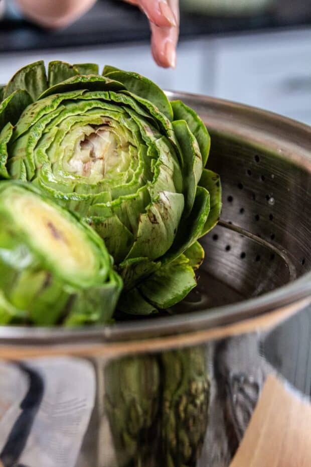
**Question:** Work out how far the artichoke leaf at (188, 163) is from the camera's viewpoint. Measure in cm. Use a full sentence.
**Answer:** The image puts the artichoke leaf at (188, 163) at a depth of 52.6 cm.

